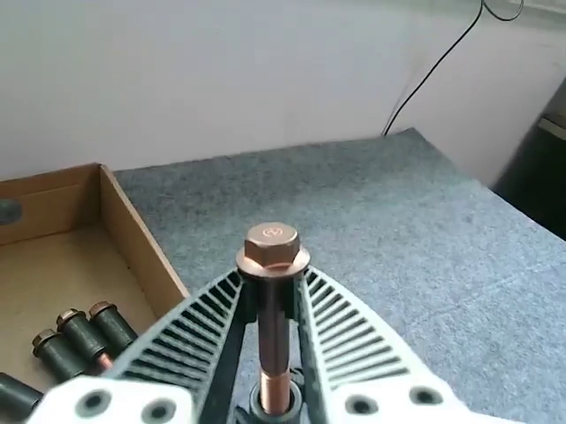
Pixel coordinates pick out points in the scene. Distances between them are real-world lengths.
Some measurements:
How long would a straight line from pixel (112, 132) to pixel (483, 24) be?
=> 19.1 in
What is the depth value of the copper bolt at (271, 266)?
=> 4.5 in
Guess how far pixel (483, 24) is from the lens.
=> 20.8 in
